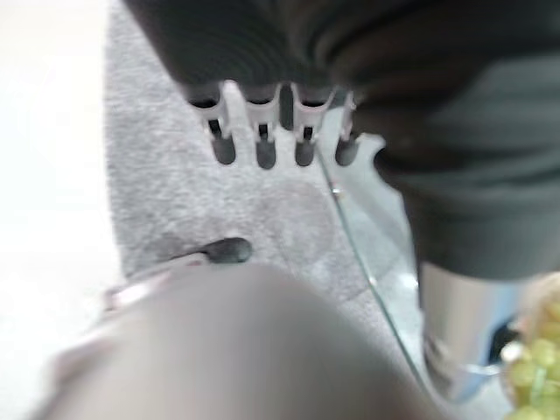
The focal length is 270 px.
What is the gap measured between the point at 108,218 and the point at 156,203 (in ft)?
0.33

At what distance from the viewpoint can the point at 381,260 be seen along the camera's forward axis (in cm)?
74.7

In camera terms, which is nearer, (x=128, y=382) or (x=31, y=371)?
(x=128, y=382)

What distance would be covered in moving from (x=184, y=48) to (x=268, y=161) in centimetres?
9.1

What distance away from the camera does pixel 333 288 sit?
0.71 m

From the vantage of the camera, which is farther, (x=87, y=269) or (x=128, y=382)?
(x=87, y=269)

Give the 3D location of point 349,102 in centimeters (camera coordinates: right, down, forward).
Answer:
(1.7, -3.4, 7.6)

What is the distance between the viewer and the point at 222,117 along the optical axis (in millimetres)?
119

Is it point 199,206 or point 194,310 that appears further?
point 199,206

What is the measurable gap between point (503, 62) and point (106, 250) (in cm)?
69.8

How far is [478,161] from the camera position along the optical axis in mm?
41

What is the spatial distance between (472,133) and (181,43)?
7.1 cm

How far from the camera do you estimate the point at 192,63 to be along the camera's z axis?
79 millimetres

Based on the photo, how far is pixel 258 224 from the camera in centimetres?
66.4

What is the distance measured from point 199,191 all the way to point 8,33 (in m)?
0.51

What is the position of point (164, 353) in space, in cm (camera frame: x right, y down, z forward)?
(-6.1, 6.5, 13.9)

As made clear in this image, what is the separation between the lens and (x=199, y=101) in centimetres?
9.9

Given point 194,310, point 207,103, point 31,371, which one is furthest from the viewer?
point 31,371

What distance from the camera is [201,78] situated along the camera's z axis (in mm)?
85

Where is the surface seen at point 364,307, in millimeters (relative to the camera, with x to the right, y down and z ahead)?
(207, 215, 726)

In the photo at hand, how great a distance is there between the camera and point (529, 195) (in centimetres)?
4.0

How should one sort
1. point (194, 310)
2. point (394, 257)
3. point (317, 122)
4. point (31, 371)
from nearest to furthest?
point (317, 122)
point (194, 310)
point (31, 371)
point (394, 257)

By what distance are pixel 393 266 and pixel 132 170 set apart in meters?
0.69
